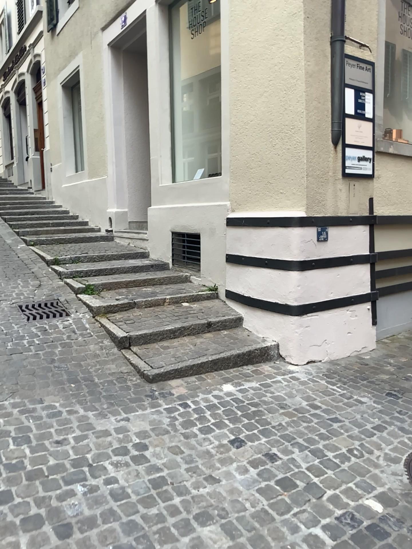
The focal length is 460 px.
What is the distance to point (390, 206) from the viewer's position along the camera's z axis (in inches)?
179

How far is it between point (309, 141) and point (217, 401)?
212 cm

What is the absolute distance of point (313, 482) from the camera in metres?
2.21

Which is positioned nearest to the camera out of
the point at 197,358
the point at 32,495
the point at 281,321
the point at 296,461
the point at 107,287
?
the point at 32,495

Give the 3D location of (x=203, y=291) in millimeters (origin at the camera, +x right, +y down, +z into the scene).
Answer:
(-13, 241, 4727)

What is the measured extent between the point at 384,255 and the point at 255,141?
1725 mm

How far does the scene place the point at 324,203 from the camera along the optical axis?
376cm

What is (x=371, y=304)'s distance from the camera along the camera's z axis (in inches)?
169

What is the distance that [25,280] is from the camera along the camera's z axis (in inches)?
190

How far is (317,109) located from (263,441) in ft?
8.39

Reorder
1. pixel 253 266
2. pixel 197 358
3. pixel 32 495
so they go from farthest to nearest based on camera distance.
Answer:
pixel 253 266 → pixel 197 358 → pixel 32 495

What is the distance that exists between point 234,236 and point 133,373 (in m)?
1.63

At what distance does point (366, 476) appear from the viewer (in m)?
2.29

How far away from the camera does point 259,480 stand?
7.26 ft

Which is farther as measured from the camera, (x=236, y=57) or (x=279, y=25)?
(x=236, y=57)

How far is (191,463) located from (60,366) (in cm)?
132

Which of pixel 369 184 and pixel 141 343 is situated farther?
pixel 369 184

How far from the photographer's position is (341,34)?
382cm

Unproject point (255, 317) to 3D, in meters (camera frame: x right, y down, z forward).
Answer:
(0.44, 0.43, 3.97)

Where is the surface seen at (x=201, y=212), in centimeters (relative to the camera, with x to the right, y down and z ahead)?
(-4, -60, 488)

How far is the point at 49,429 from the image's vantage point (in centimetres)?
244

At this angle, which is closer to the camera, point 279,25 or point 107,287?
point 279,25

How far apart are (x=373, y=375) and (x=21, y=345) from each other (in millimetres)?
2692
